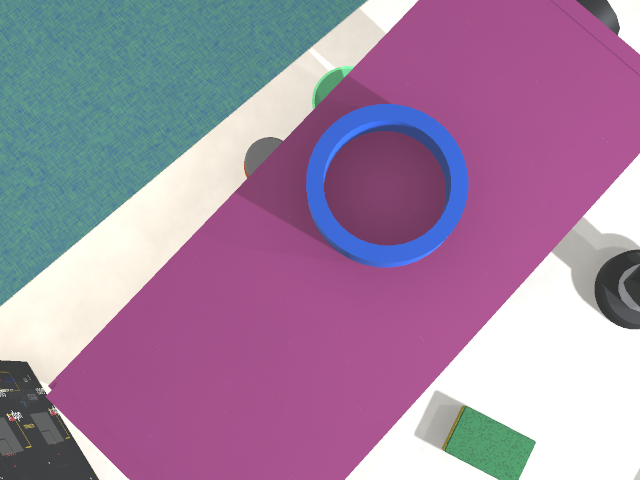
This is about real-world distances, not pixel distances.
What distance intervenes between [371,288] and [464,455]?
1.930 feet

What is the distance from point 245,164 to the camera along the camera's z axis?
3.484ft

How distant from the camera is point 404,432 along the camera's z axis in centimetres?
111.8

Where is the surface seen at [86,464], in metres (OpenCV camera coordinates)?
(-0.282, 0.271, 1.103)

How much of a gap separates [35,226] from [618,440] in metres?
1.21

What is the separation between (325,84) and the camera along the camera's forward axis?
1.11 metres

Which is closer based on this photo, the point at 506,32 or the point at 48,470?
the point at 506,32

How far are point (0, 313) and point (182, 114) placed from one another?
2.640 ft

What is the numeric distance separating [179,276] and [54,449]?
0.56 meters

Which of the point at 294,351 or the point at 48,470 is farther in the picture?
the point at 48,470

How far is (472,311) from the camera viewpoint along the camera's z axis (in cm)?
55.5

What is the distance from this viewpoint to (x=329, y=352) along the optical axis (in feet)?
1.81

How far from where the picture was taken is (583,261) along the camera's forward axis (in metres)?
1.15

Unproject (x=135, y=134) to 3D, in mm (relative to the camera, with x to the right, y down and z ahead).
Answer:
(-374, -214, 1856)

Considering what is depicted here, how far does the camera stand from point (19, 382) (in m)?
1.06

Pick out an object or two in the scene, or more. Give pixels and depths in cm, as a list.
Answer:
- sponge (488,445): 108.4 cm

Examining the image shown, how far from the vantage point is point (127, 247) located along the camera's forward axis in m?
1.16

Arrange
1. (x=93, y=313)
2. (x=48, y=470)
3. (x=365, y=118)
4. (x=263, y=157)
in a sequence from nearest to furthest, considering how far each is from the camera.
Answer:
(x=365, y=118) → (x=48, y=470) → (x=263, y=157) → (x=93, y=313)
